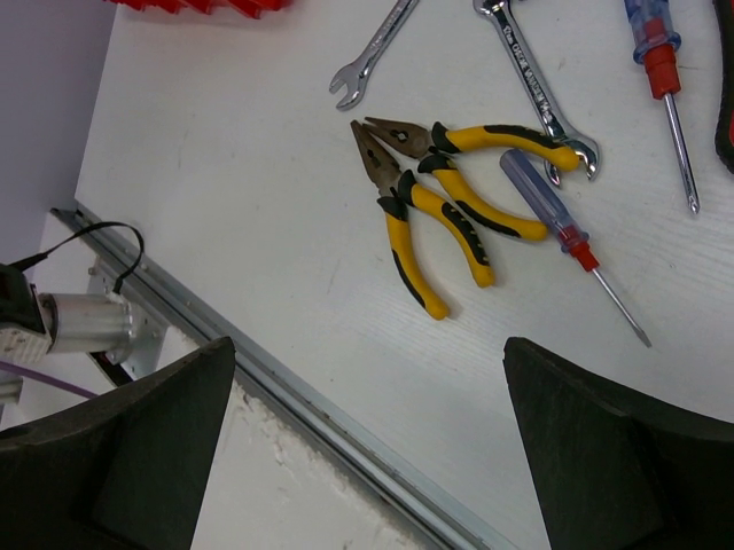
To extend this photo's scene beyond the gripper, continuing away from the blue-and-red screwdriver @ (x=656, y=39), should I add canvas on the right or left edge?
left
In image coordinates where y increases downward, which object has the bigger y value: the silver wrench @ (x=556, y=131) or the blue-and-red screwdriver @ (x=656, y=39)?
the silver wrench
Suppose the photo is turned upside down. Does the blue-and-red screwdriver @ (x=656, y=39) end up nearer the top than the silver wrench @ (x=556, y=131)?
no
